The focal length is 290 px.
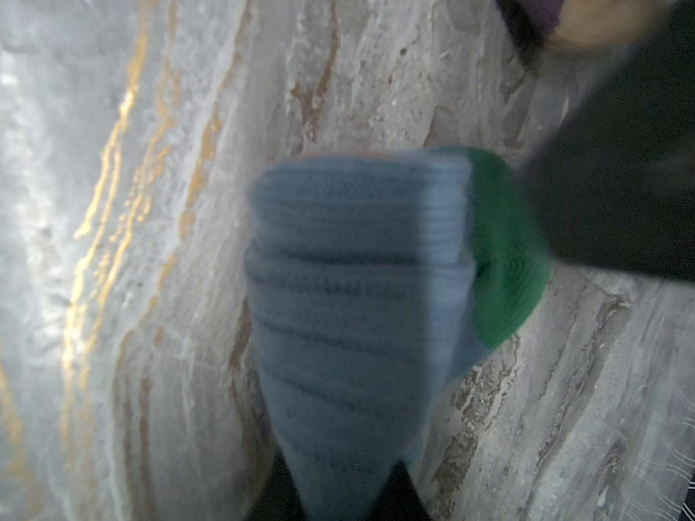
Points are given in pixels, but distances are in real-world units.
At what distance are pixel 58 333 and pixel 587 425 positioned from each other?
313 millimetres

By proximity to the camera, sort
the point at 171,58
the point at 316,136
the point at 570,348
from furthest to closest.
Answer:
the point at 570,348 → the point at 316,136 → the point at 171,58

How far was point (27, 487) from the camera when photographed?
0.068 metres

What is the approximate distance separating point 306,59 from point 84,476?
0.120m

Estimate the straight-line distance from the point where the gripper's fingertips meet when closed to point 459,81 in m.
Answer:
0.118

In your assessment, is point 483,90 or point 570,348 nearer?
point 483,90

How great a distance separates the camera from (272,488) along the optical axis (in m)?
0.060

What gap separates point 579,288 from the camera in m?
0.180

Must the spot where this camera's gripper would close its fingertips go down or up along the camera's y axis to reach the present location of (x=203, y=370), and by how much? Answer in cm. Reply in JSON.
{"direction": "up", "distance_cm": 1.9}

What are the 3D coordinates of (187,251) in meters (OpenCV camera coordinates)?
(-0.042, -0.002, 0.074)

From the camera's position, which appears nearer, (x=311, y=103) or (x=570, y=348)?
(x=311, y=103)

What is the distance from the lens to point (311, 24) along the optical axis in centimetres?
7.7

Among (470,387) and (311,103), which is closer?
(311,103)

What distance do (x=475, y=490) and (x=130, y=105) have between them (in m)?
0.223

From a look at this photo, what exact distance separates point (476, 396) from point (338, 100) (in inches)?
5.65

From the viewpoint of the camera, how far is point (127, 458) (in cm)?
7.8

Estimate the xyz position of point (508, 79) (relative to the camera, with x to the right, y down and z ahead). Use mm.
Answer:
(63, -67, 116)

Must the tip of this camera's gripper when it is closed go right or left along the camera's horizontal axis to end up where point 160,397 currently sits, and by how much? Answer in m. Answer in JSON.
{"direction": "left", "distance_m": 0.046}

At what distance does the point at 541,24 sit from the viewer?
10.3 cm

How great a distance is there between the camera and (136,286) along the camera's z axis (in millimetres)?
71

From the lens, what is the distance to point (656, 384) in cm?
28.9

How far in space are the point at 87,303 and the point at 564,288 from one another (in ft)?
0.691

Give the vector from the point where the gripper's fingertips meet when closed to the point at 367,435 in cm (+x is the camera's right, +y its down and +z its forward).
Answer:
(1.0, -1.2, -2.9)

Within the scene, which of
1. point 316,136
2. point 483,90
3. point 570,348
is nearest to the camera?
point 316,136

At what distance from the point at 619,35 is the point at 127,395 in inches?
7.74

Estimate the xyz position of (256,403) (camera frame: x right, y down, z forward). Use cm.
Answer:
(-2.9, 4.3, 9.3)

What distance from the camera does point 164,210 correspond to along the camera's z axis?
0.070 metres
